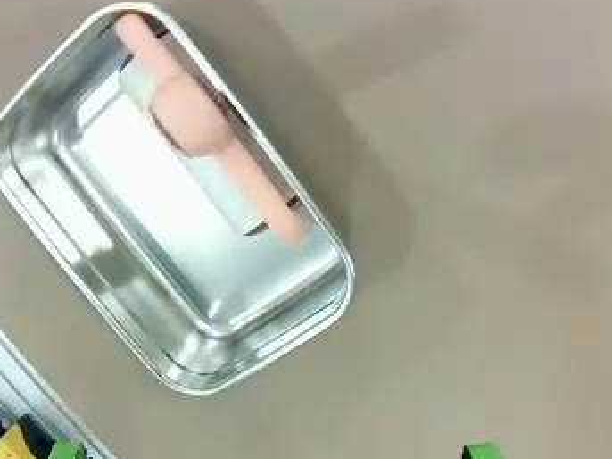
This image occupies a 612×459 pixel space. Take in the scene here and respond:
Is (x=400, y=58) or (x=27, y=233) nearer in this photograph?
(x=400, y=58)

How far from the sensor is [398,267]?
0.353 meters

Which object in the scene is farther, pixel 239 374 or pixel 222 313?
pixel 222 313

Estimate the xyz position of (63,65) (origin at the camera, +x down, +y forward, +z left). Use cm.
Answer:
(-8.3, 29.8, 11.9)

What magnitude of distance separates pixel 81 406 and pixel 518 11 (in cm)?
36.8

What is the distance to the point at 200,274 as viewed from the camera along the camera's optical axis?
0.372m

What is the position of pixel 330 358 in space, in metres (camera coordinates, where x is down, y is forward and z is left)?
(0.076, 0.376, -0.015)

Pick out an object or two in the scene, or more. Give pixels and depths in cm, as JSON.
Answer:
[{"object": "pan", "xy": [170, 242], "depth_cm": 36.9}]

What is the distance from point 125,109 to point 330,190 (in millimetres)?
123

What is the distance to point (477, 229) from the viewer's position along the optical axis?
0.340 m

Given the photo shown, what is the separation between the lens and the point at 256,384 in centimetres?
38.9

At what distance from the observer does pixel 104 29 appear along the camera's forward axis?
0.960 ft

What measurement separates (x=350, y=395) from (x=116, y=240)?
16.7cm

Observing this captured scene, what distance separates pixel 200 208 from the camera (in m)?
0.360

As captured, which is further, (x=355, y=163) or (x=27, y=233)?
(x=27, y=233)

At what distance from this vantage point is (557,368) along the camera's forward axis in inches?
14.03

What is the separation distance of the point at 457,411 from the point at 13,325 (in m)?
0.297

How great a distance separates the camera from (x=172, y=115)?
27.1 centimetres
